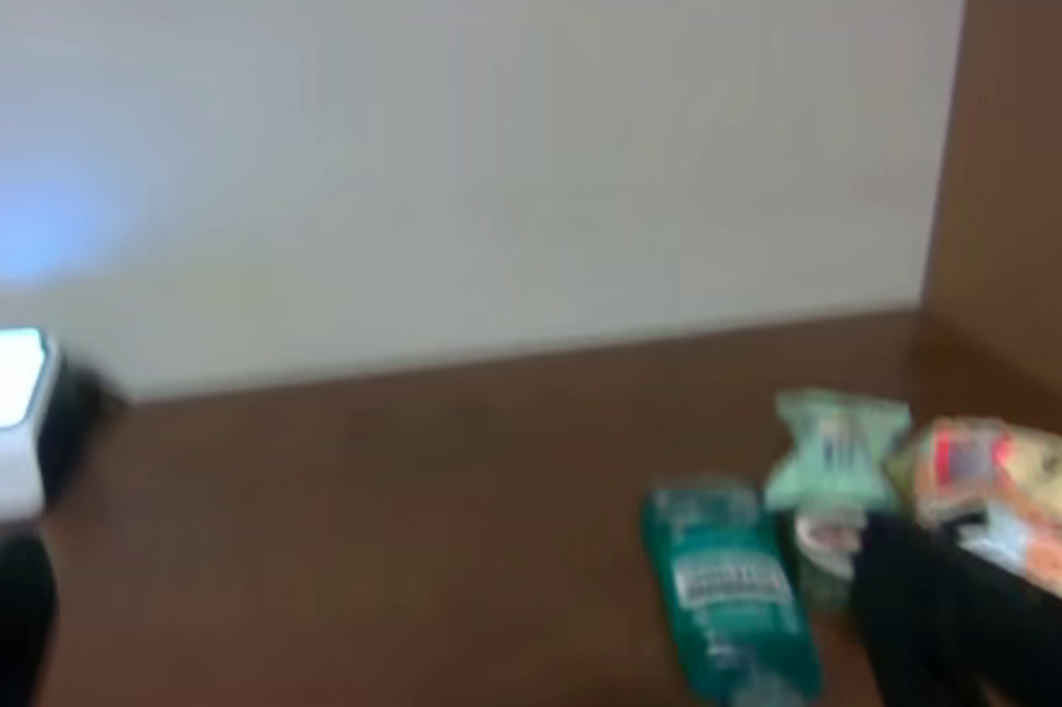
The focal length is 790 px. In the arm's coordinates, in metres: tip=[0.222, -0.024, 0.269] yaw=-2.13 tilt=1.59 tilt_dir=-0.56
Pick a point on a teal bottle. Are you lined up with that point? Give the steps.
Teal bottle: pixel (732, 594)
Going straight down, the gripper lands: below the image
Offset right in the image ≈ 0.130 m
Offset up in the image ≈ 0.238 m
Image right, in the arm's axes = (cos(yaw), sin(yaw)) = (cos(-2.13), sin(-2.13)) = (-0.531, -0.848)
Image up, in the arm's axes = (-sin(yaw), cos(yaw)) = (0.848, -0.531)
Move = offset right · image right + offset up · image up = 0.130 · (-0.531, -0.848) + 0.238 · (0.848, -0.531) = (0.133, -0.237) m
Goal = tip + move = (0.222, -0.024) + (0.133, -0.237) = (0.355, -0.261) m
Length of the move = √(0.133² + (-0.237)²) = 0.272 m
Lined up (within 0.02 m)? 0.272 ≥ 0.02, so no
